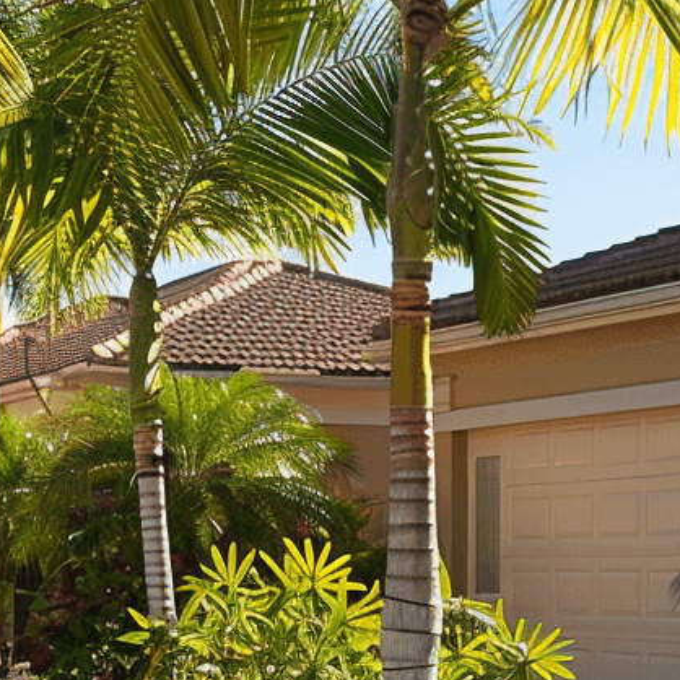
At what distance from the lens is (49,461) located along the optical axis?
52.4 ft

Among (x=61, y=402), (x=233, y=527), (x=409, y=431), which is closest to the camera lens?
(x=409, y=431)

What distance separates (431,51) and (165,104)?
1.11 m

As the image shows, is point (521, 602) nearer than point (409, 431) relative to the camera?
No

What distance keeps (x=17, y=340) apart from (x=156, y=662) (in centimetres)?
2088

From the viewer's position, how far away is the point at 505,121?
761 centimetres

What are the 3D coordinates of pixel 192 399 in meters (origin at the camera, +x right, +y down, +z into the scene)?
(-1.37, 0.55, 14.73)

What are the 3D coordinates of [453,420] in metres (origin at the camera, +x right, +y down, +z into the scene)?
(1.16, 0.83, 16.42)

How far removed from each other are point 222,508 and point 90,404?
1.82 m

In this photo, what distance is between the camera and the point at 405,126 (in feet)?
19.8

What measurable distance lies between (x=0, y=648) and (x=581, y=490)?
307 inches

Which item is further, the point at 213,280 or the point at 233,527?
the point at 213,280

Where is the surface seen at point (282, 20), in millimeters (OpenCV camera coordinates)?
(-245, -1351, 6670)

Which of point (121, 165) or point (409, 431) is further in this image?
point (121, 165)

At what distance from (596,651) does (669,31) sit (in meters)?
10.0

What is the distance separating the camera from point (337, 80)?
7825 mm

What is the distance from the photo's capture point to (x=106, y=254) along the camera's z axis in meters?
9.02

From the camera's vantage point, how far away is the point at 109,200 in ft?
25.4

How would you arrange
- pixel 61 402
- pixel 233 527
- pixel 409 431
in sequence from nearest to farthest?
pixel 409 431
pixel 233 527
pixel 61 402

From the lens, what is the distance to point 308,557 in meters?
7.30

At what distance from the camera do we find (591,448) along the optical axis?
14957 mm

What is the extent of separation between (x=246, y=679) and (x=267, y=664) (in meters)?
0.11

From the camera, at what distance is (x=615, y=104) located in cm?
674
